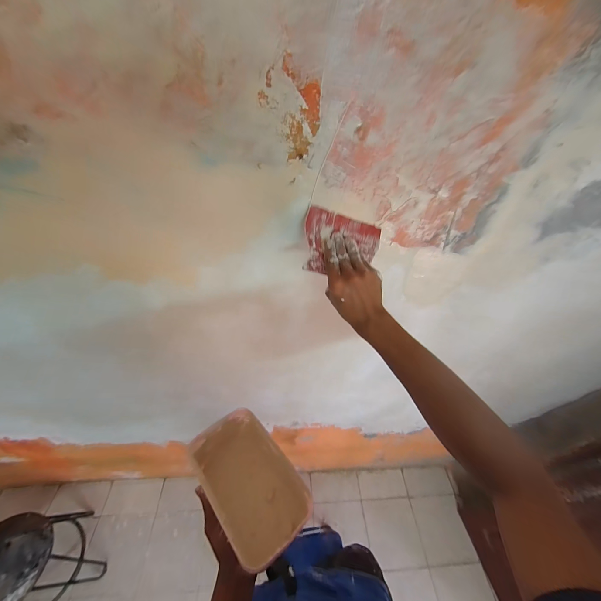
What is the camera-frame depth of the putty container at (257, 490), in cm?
38.6
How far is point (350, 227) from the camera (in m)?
0.387
